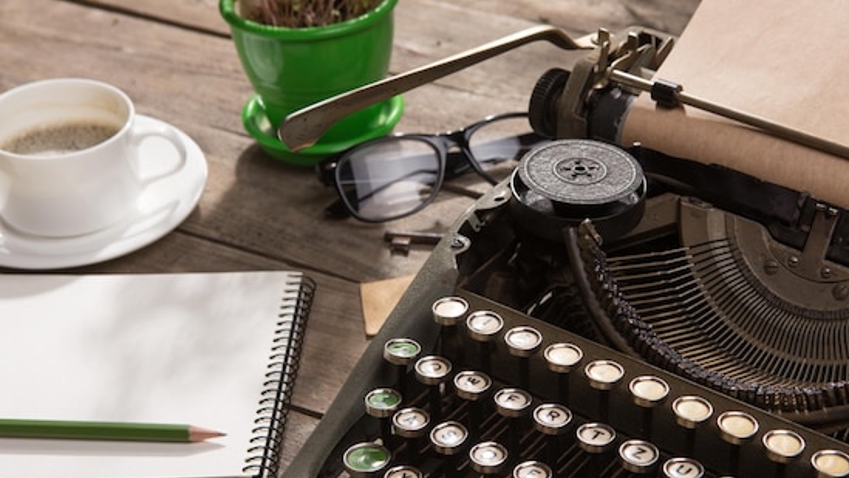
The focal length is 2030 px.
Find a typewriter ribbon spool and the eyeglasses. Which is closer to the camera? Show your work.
Typewriter ribbon spool: pixel (577, 189), depth: about 87.9 cm
Eyeglasses: pixel (424, 164), depth: about 107.9 cm
Comparison: 87.9 < 107.9
Closer to the camera: typewriter ribbon spool
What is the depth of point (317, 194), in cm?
107.0
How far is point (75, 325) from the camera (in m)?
0.971
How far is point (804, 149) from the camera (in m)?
0.877
